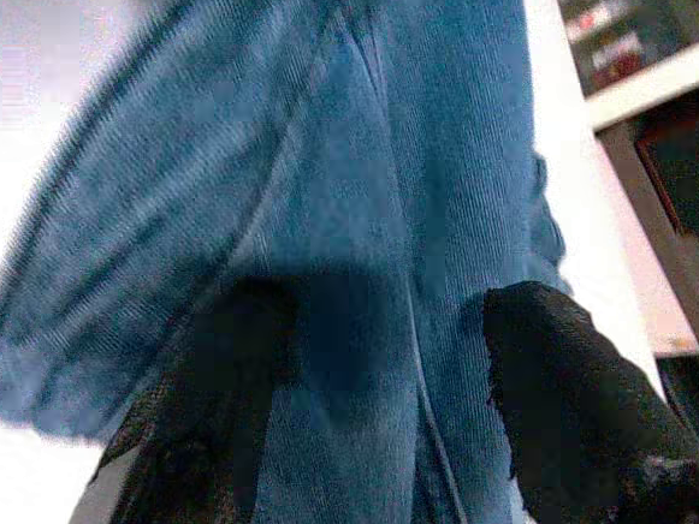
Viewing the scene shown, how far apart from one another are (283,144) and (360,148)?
0.66 inches

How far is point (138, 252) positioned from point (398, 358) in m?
0.06

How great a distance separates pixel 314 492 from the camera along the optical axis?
0.340 feet

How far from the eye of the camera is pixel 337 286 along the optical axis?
0.339ft

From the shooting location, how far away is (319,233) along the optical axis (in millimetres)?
99

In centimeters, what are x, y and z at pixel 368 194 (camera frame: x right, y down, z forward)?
(0.4, -1.4, 10.0)

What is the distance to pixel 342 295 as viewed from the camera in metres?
0.10

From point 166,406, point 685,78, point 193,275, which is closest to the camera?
point 166,406

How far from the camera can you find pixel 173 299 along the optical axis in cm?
9.4

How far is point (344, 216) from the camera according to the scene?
100 mm

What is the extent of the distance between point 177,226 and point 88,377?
35 millimetres

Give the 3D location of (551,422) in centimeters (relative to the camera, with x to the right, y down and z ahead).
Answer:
(3.0, 2.4, 7.1)

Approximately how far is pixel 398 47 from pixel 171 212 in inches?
2.26

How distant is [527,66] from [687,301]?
3.693 ft

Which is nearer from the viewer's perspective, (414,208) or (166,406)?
(166,406)

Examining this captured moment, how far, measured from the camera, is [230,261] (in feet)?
0.32

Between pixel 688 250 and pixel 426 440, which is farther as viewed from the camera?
pixel 688 250

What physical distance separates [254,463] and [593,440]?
0.05 m

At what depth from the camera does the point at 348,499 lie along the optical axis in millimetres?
104

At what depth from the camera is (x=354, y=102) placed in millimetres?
97

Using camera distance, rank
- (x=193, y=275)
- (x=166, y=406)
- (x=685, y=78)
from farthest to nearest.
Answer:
(x=685, y=78)
(x=193, y=275)
(x=166, y=406)

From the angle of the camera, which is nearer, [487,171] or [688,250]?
[487,171]

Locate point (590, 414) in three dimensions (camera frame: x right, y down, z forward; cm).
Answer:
(3.1, 1.9, 6.2)
